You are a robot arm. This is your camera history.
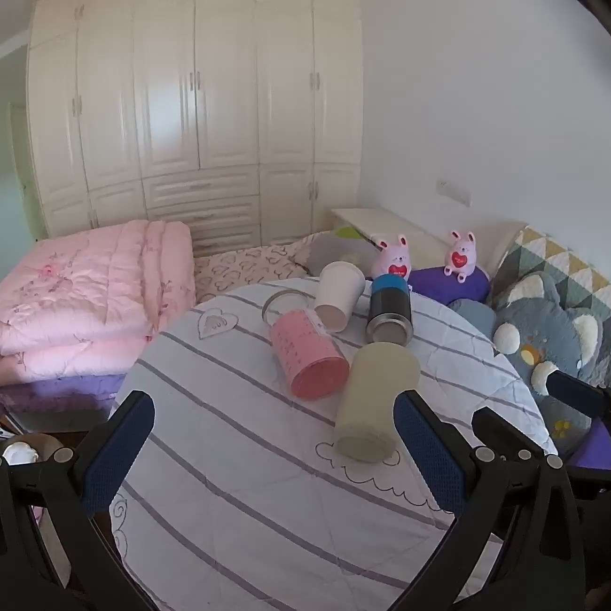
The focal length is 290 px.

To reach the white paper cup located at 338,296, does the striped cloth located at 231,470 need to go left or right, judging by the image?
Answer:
right
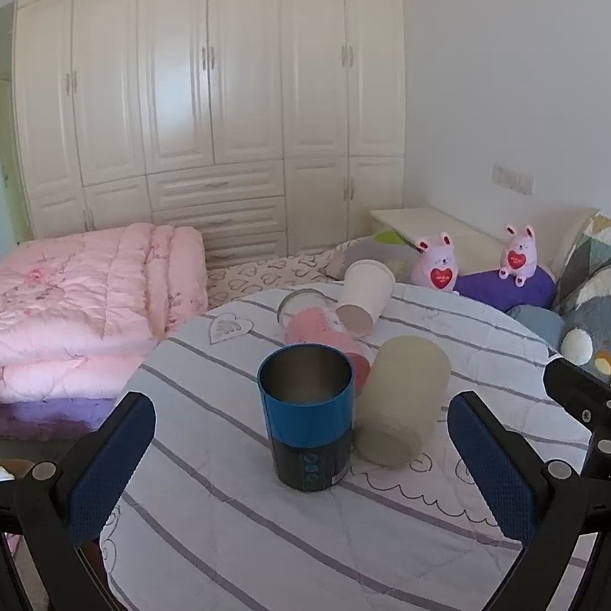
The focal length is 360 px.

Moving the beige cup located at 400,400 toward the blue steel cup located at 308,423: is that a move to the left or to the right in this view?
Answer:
left
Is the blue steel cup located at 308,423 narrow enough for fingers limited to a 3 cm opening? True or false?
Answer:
false
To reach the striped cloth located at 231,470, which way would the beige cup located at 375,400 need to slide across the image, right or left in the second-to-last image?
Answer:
left
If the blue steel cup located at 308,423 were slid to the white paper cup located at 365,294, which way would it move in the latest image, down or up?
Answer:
up
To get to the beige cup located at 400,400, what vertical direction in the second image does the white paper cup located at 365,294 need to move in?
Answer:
down
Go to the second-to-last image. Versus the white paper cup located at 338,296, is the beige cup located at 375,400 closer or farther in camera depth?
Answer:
closer
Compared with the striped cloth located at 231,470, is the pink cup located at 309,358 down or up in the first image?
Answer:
up
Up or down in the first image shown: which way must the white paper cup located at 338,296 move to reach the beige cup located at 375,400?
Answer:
down
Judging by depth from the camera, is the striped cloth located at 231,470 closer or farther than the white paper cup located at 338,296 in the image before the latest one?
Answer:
closer
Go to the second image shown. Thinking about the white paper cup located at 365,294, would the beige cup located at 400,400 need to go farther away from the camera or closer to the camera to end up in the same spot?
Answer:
farther
